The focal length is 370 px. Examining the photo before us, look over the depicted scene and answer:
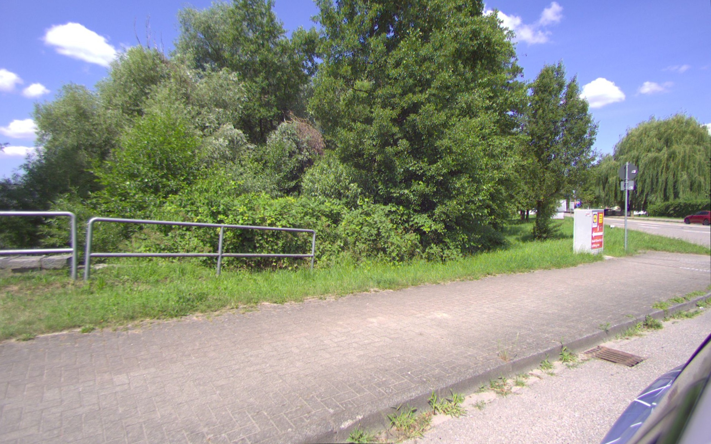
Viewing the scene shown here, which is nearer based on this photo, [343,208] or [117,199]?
[343,208]

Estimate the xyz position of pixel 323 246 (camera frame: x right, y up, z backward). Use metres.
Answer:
(-0.66, -0.69, -9.00)

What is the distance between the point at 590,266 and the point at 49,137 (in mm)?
33071

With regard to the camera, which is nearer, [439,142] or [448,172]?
[439,142]

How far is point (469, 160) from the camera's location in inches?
449

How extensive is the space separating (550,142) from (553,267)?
15.0m

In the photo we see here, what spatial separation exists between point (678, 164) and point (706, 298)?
2641 inches

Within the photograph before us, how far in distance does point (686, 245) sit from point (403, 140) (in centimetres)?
1343

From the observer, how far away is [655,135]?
59297 mm

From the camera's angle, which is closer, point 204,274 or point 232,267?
point 204,274

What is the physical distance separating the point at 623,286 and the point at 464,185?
5134mm

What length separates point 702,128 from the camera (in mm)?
57574

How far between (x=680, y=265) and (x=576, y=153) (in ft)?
39.8

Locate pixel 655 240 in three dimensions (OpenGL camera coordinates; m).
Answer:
(14.52, -1.05, -17.53)

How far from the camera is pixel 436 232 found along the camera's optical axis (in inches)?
464

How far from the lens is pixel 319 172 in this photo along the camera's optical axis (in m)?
12.2

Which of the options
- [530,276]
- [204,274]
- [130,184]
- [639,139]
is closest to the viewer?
[204,274]

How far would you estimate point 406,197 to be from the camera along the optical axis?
11621 millimetres

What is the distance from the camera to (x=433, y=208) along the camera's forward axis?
40.6 ft

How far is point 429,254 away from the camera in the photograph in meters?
11.0

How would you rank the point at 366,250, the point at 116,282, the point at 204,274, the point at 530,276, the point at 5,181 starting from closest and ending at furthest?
the point at 116,282 → the point at 204,274 → the point at 530,276 → the point at 366,250 → the point at 5,181

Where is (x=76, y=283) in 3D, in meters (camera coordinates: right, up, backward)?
(-3.89, -0.90, -5.21)

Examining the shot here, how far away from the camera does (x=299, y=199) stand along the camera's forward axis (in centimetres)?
1015
